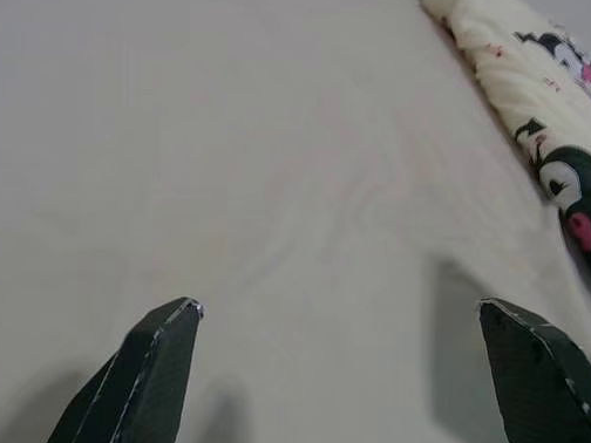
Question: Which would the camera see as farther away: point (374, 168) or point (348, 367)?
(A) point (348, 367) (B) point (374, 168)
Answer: (B) point (374, 168)

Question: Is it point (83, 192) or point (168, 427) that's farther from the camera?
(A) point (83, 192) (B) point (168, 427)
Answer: (A) point (83, 192)

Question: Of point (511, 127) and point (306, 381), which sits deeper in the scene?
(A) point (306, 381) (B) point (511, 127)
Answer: (B) point (511, 127)

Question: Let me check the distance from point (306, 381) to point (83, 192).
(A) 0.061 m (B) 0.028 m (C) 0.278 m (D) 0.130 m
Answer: (D) 0.130 m

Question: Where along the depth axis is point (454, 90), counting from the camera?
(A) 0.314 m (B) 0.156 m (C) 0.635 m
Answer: (C) 0.635 m

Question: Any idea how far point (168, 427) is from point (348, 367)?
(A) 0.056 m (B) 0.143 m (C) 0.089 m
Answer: (B) 0.143 m

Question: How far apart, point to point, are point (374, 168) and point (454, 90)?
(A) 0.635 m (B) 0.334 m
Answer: (B) 0.334 m

